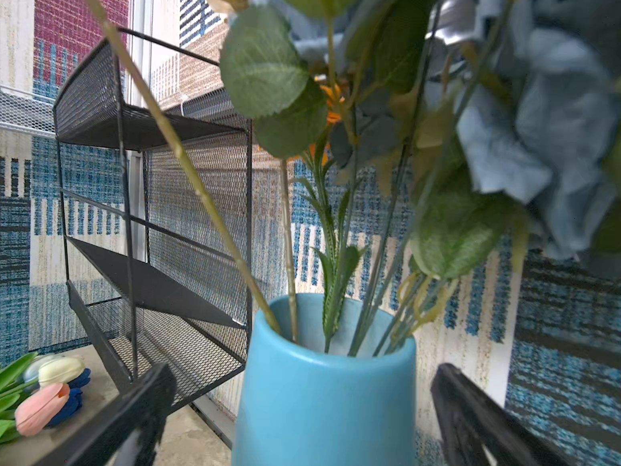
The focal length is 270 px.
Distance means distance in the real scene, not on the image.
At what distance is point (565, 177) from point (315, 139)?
0.266 ft

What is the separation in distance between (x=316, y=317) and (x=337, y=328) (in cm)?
1.3

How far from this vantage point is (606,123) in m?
0.061

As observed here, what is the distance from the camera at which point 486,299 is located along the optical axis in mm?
199

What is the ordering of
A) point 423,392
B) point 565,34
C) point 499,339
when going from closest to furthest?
1. point 565,34
2. point 499,339
3. point 423,392

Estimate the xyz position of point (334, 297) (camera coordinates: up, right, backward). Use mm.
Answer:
(-31, 12, -139)

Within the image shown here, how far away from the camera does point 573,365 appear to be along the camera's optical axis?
6.79 inches

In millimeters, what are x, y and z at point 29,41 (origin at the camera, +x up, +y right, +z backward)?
(298, -469, -430)

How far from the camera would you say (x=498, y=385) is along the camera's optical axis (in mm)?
195

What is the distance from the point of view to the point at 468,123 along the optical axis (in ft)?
0.281

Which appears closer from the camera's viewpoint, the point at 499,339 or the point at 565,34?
the point at 565,34

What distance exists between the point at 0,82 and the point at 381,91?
62.8 centimetres

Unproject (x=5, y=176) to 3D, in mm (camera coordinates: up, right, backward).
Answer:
(87, -499, -426)

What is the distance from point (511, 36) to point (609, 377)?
0.197m

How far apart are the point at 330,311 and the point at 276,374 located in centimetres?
5.0

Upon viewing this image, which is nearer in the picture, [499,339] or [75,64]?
[499,339]

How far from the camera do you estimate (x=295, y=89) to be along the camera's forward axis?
10.1 cm

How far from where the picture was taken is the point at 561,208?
0.247 ft

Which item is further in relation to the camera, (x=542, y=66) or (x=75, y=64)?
(x=75, y=64)

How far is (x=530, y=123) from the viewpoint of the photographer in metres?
0.073

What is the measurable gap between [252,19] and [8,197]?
1.911 feet

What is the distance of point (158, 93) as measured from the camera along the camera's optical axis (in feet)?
1.667

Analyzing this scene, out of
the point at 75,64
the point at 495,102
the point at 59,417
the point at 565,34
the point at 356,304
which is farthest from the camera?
the point at 75,64
